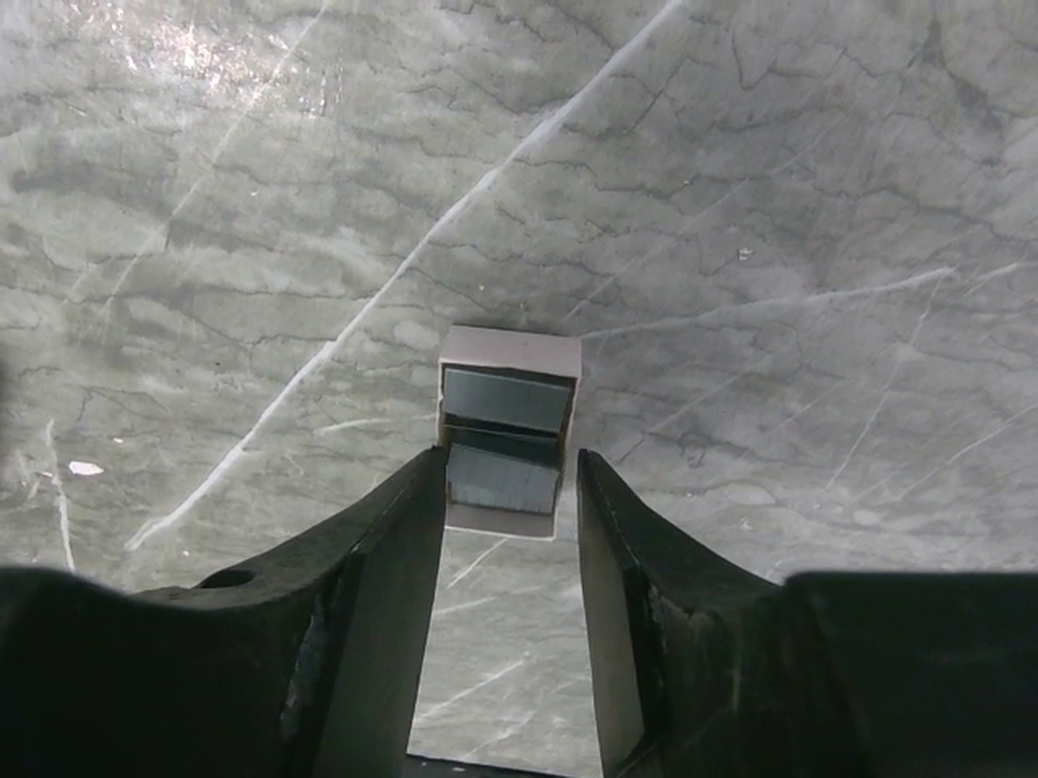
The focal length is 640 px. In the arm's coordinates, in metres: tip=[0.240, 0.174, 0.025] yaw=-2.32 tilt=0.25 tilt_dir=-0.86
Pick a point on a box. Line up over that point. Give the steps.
Box: pixel (510, 384)
Spot straight below the gripper: (508, 464)
Offset right in the image ≈ 0.001 m
Offset up in the image ≈ 0.022 m
Image right, in the arm's axes = (cos(yaw), sin(yaw)) = (cos(-2.32), sin(-2.32)) = (-0.681, -0.732)
Image up, in the arm's axes = (-sin(yaw), cos(yaw)) = (0.732, -0.681)
Move = offset right * image right + offset up * image up = 0.001 * (-0.681, -0.732) + 0.022 * (0.732, -0.681) = (0.015, -0.016) m
Goal = tip + move = (0.240, 0.174) + (0.015, -0.016) = (0.255, 0.158) m
Distance to move = sqrt(0.015^2 + (-0.016)^2) = 0.022 m
Lined up before the move (within 0.02 m)? 0.022 >= 0.02, so no
